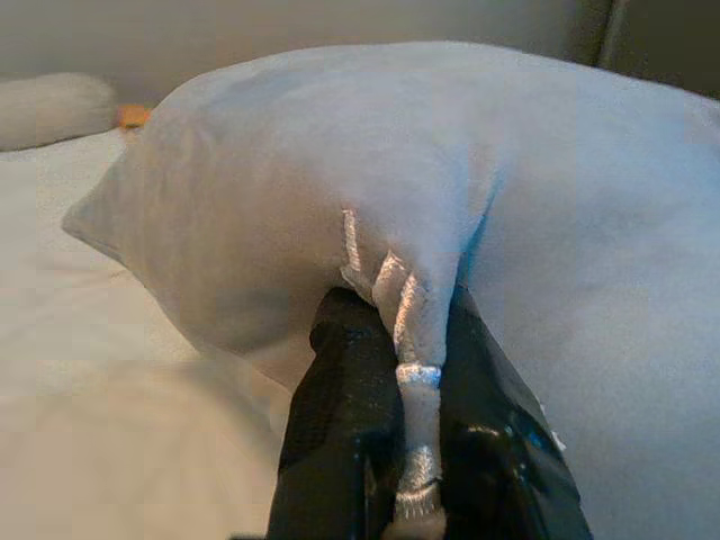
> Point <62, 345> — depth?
approx. 0.43 metres
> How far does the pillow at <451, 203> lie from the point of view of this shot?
approx. 0.08 metres
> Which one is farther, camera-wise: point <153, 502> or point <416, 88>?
point <153, 502>
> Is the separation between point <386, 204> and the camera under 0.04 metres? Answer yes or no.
no
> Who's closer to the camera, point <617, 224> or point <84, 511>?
point <617, 224>
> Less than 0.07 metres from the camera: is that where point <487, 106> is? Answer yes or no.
no
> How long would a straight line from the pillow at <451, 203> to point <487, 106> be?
approx. 0.06 metres
